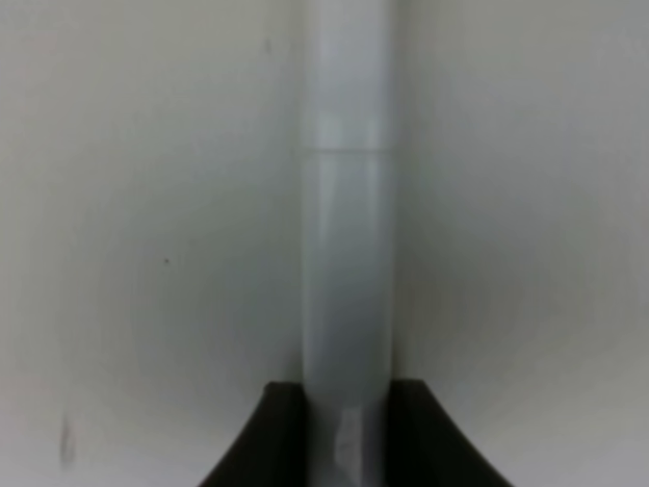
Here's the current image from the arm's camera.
Operator: How much distance separates the camera from point column 189, row 455?
Robot: Approx. 13.2 centimetres
Operator: From the camera, how far is point column 625, row 263?
Robot: Approx. 12.3 centimetres
Operator: I want to know how far point column 297, row 233 is from the camera.
Robot: Approx. 11.3 centimetres
Operator: Depth of point column 381, row 455 from the viewer?
Robot: Approx. 11.3 centimetres
